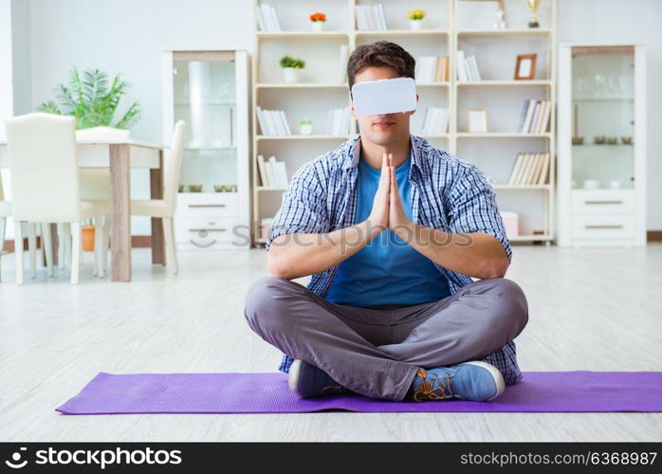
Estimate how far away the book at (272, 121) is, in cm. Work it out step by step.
Edge pixels: (270, 110), (276, 135)
Physical size ≈ 20.7 cm
Size in the image = √((276 - 270)² + (135 - 110)²) = 26 px
Focal length ≈ 810 px
Depth = focal length × physical size / size in the image = 810 × 20.7 / 26 = 644.9 cm
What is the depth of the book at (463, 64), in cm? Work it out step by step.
Edge pixels: (460, 50), (463, 81)
Physical size ≈ 24.3 cm
Size in the image = √((463 - 460)² + (81 - 50)²) = 31 px
Depth = focal length × physical size / size in the image = 810 × 24.3 / 31 = 634.9 cm
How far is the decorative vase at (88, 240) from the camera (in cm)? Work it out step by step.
Edge pixels: (87, 225), (87, 252)
Physical size ≈ 20.2 cm
Size in the image = 252 - 225 = 27 px
Depth = focal length × physical size / size in the image = 810 × 20.2 / 27 = 606.0 cm
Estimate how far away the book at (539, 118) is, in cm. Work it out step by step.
Edge pixels: (544, 100), (537, 133)
Physical size ≈ 25.8 cm
Size in the image = √((544 - 537)² + (133 - 100)²) = 34 px
Depth = focal length × physical size / size in the image = 810 × 25.8 / 34 = 614.6 cm
